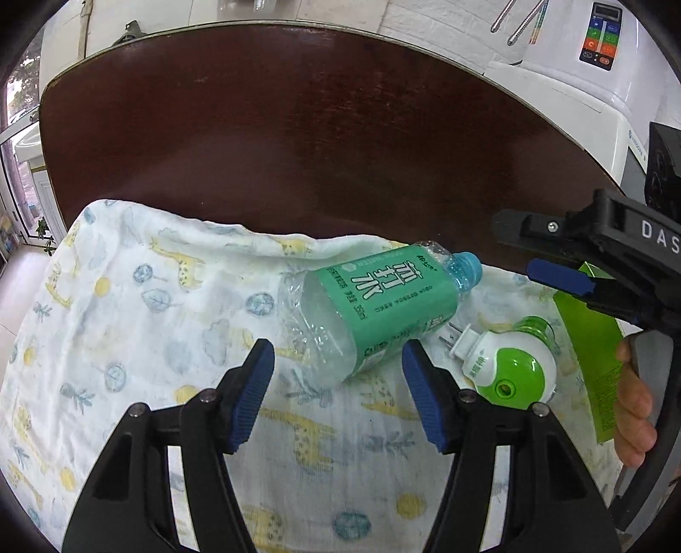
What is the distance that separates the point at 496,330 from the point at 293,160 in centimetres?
20.8

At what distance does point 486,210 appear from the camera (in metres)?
0.175

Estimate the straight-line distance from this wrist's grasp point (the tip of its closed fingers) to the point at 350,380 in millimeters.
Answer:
29

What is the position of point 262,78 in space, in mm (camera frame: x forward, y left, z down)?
(109, 44, -111)

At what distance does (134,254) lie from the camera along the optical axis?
0.526 ft

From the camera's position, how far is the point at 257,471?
0.098 meters

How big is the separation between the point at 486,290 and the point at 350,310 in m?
0.171

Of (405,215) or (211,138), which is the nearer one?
(211,138)

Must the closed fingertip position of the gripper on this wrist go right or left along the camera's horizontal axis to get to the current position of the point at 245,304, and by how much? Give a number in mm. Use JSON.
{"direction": "left", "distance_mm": 63}

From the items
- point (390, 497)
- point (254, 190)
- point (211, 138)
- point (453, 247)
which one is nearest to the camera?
point (390, 497)

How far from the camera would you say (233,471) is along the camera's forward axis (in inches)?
3.72

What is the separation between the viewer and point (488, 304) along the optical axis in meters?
0.212

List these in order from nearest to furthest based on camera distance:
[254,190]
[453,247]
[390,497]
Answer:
[390,497], [254,190], [453,247]

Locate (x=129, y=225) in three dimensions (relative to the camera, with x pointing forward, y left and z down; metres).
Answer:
(0.152, 0.167, -0.042)

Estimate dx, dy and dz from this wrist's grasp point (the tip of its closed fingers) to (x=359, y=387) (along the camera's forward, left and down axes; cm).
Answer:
(1.2, -1.1, 2.9)

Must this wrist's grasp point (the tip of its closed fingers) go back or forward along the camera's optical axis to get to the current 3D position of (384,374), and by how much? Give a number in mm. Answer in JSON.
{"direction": "forward", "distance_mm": 20}

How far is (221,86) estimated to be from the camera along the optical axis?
108 millimetres

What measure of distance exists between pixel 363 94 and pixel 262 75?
0.190ft

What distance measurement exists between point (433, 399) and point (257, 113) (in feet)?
0.543

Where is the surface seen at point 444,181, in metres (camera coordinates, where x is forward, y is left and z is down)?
(0.160, -0.070, -0.066)

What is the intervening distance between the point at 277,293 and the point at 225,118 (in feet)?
0.395

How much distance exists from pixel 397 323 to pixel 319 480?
0.297 ft

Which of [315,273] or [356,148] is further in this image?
[356,148]

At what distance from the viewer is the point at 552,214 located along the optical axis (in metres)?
0.173

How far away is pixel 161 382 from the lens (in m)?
0.114

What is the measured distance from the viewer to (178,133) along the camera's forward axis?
0.125 metres
